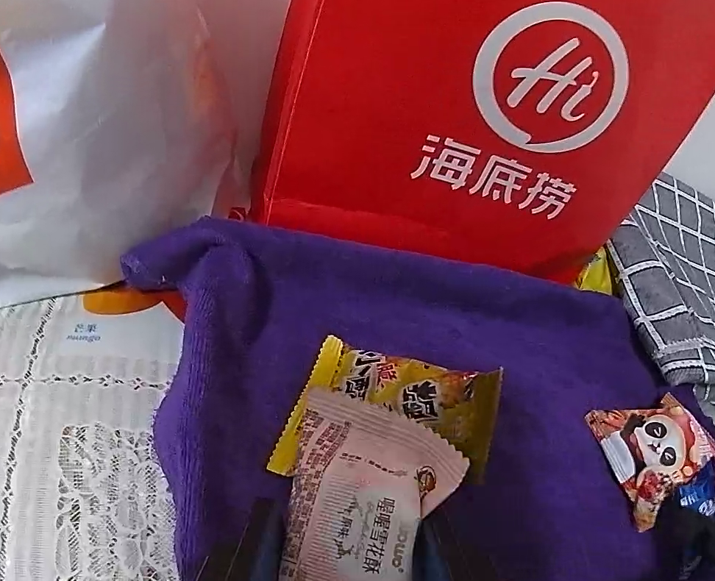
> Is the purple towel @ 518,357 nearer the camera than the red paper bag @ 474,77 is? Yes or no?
no
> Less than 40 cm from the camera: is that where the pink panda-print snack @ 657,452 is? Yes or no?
yes
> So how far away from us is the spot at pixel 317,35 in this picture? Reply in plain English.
The depth is 16.3 cm.
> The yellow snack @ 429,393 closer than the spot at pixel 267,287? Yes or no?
yes
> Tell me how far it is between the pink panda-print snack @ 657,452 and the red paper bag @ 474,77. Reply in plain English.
Looks like 21.9 cm.
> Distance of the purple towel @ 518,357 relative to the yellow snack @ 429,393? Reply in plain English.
13.2 cm or so.
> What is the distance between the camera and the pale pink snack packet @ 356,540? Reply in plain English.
That's 9.6 cm.
